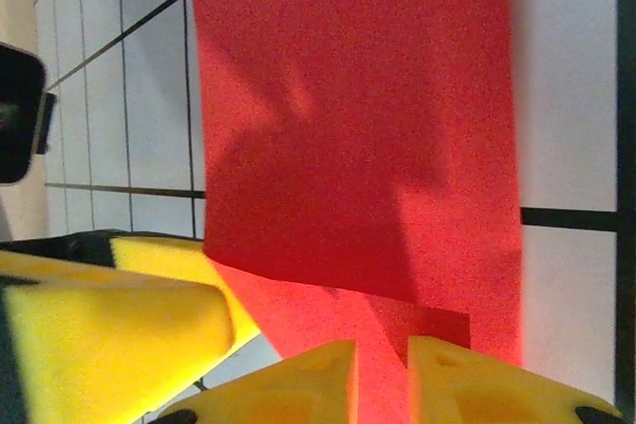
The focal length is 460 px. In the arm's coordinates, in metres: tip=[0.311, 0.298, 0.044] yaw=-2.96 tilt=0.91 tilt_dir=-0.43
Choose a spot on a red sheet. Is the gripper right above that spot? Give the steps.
Red sheet: pixel (354, 34)
Spot straight below the gripper: (462, 332)
Gap right in the image ≈ -0.027 m
Gap up in the image ≈ 0.078 m
Image right, in the arm's axes = (cos(yaw), sin(yaw)) = (cos(-2.96), sin(-2.96)) = (-0.984, -0.181)
Image up, in the arm's axes = (-sin(yaw), cos(yaw)) = (0.181, -0.984)
Move = gap right × image right + gap up × image up = -0.027 × (-0.984, -0.181) + 0.078 × (0.181, -0.984) = (0.041, -0.072) m
New position = tip + move = (0.311, 0.298) + (0.041, -0.072) = (0.352, 0.226) m
Distance to move = √(0.041² + (-0.072)²) = 0.083 m
Lined up (within 0.02 m)? 0.083 ≥ 0.02, so no
